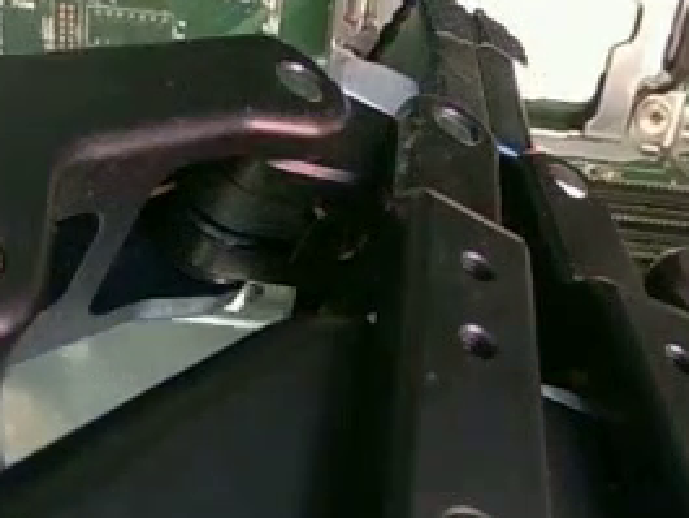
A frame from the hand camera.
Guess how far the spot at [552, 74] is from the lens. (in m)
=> The camera's distance to the spot at [552, 74] comes out to 0.228 m.
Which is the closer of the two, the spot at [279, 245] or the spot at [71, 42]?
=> Comparing how far the spot at [279, 245] and the spot at [71, 42] are from the camera, the nearer is the spot at [279, 245].
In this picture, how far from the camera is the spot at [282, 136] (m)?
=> In camera coordinates, the spot at [282, 136] has a depth of 0.104 m.
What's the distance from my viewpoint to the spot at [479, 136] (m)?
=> The estimated depth of the spot at [479, 136] from the camera is 0.123 m.
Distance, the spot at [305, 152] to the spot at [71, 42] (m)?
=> Straight-line distance, the spot at [305, 152] to the spot at [71, 42]: 0.146 m.
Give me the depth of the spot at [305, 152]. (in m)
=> From the lens, the spot at [305, 152] is about 0.108 m away.
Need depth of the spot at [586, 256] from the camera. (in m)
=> The spot at [586, 256] appears at a camera distance of 0.110 m.
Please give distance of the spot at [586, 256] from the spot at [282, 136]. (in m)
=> The segment joining the spot at [586, 256] and the spot at [282, 136] has a length of 0.035 m.
